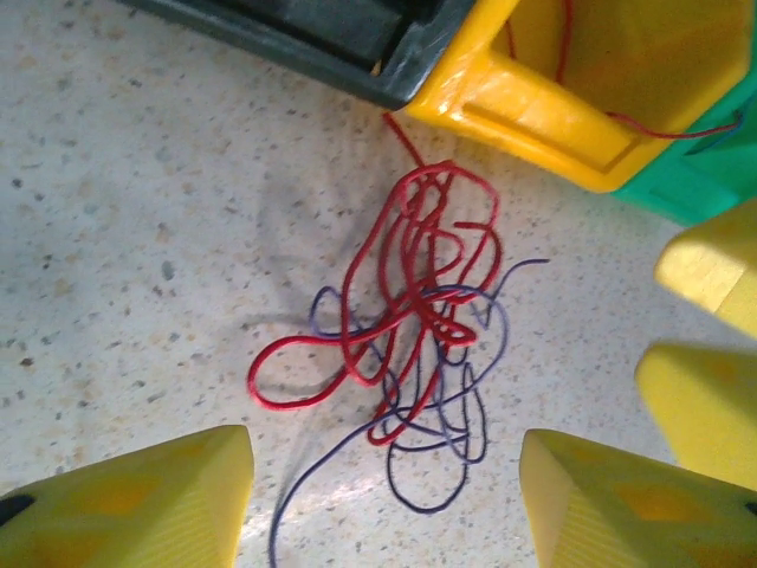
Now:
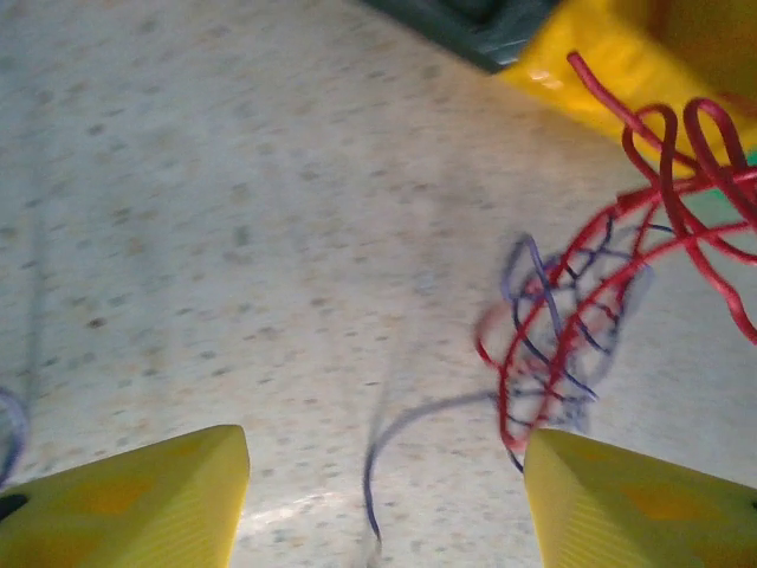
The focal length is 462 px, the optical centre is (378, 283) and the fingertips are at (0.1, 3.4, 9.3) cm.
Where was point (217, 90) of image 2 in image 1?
[134, 138]
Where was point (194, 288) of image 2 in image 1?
[123, 322]
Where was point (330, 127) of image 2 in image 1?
[250, 163]
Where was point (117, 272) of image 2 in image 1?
[46, 313]
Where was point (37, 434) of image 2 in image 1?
out of view
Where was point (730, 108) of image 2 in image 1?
[621, 129]
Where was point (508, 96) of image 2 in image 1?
[419, 123]
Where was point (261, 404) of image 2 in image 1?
[196, 425]
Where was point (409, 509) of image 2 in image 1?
[351, 512]
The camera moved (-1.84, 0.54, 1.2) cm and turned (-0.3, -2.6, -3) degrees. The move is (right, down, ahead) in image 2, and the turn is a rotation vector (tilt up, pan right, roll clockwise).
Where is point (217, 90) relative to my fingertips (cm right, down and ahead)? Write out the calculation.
In image 1: (134, 138)
Lens distortion: small
With the camera's turn undone = (134, 138) rotated by (0.3, 2.6, 3) degrees = (168, 127)
Parallax in x = 168 - 217 = -49 px
Pixels from centre = 168 - 378 = -210 px
Depth = (focal length * move right - pixels from centre * move ahead) / parallax = (462 * (-1.84) - (-210) * 1.2) / (-49) = (-850.08 - (-252)) / (-49) = -598.08 / (-49) = 12.2 cm
Right of the camera = (x - centre x) * depth / focal length = (217 - 378) * 12.2 / 462 = -4.3 cm
Down from the camera = (y - centre y) * depth / focal length = (90 - 283) * 12.2 / 462 = -5.1 cm
Offset = (right, down, depth) - fingertips = (-4.3, -5.1, 12.2) - (0.1, 3.4, 9.3) = (-4.4, -8.5, 2.9) cm
Would the fingertips close on that exact spot? no
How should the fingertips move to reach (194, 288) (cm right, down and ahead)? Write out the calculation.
In image 1: (123, 322)
Lens distortion: small
With the camera's turn undone = (123, 322) rotated by (0.3, 2.6, 3) degrees = (148, 306)
Parallax in x = 148 - 194 = -46 px
Pixels from centre = 148 - 378 = -230 px
Depth = (focal length * move right - pixels from centre * move ahead) / parallax = (462 * (-1.84) - (-230) * 1.2) / (-46) = (-850.08 - (-276)) / (-46) = -574.08 / (-46) = 12.5 cm
Right of the camera = (x - centre x) * depth / focal length = (194 - 378) * 12.5 / 462 = -5.0 cm
Down from the camera = (y - centre y) * depth / focal length = (288 - 283) * 12.5 / 462 = 0.1 cm
Offset = (right, down, depth) - fingertips = (-5.0, 0.1, 12.5) - (0.1, 3.4, 9.3) = (-5.1, -3.3, 3.2) cm
Would the fingertips close on that exact spot? no
